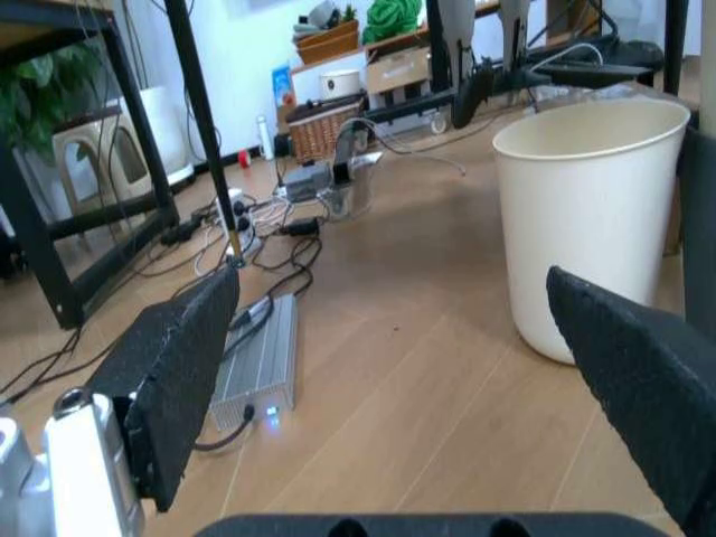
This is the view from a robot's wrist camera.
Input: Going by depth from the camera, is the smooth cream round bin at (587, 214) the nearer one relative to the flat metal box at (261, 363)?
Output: yes
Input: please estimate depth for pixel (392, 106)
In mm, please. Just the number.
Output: 1849
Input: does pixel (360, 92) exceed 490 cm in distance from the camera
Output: no
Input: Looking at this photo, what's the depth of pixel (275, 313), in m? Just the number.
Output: 0.779
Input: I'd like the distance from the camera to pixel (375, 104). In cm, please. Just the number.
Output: 202.2
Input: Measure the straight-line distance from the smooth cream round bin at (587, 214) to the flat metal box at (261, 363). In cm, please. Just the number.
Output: 53.1
